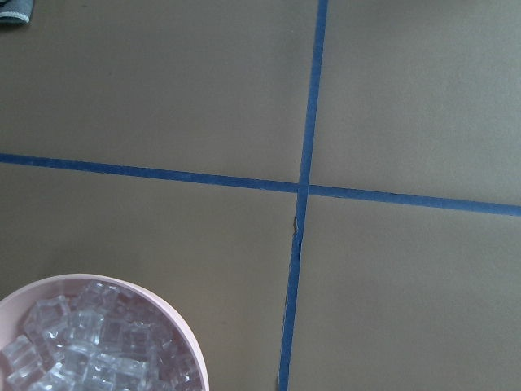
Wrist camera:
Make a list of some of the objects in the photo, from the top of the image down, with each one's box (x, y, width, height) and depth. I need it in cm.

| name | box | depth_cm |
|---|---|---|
| pink bowl | [0, 274, 209, 117] | 30.0 |
| clear plastic cube | [75, 281, 45, 33] | 31.8 |
| clear plastic cube | [31, 295, 40, 34] | 32.1 |
| clear plastic cube | [68, 310, 36, 35] | 31.7 |
| clear plastic cube | [98, 318, 29, 34] | 31.8 |
| clear plastic cube | [122, 323, 31, 38] | 31.9 |
| clear plastic cube | [2, 336, 40, 35] | 32.0 |
| clear plastic cube | [60, 345, 36, 38] | 31.0 |
| clear plastic cube | [169, 352, 30, 35] | 31.7 |
| clear plastic cube | [84, 354, 32, 37] | 30.6 |

